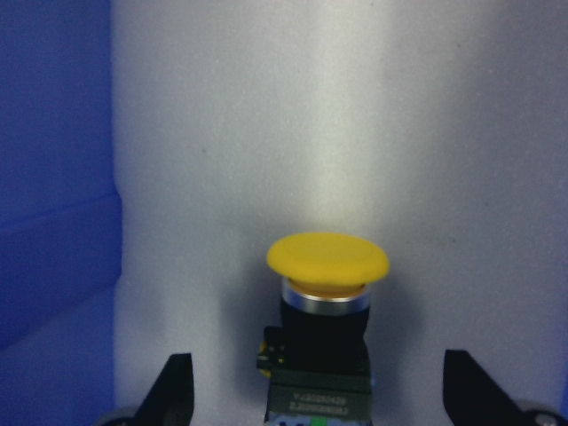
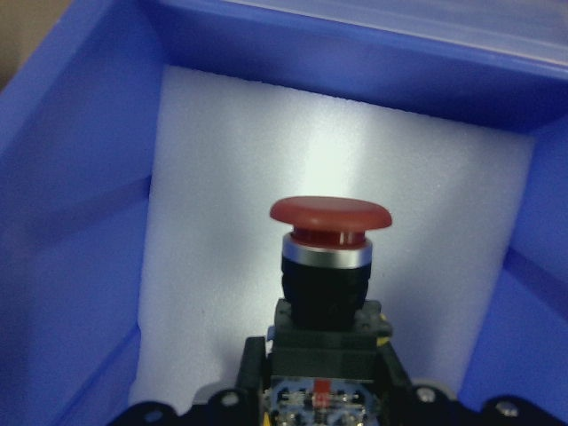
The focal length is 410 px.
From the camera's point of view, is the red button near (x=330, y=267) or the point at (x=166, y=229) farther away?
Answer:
point at (x=166, y=229)
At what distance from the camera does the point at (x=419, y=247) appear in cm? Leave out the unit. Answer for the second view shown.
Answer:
20.2
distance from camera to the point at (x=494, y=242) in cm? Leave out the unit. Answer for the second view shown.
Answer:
19.8
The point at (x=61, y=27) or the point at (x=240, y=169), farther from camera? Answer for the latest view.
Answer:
point at (x=240, y=169)
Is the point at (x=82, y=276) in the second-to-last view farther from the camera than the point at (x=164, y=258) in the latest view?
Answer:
No.
